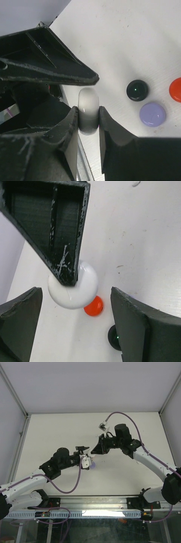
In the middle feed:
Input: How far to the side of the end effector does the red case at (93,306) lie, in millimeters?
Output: 40 millimeters to the right
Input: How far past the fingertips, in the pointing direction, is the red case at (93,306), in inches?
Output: approx. 3.0 inches
